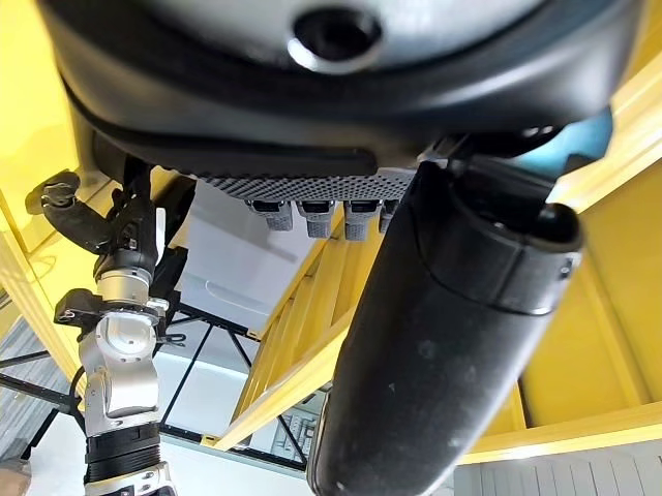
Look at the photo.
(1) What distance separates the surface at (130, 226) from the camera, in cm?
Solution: 35.6 cm.
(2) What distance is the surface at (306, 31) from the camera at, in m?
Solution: 0.041 m.
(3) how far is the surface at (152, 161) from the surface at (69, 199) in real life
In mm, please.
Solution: 368 mm.
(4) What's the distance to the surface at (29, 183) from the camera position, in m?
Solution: 0.300 m.
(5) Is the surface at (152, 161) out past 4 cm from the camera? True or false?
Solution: True.
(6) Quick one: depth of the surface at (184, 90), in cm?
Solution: 4.5 cm.
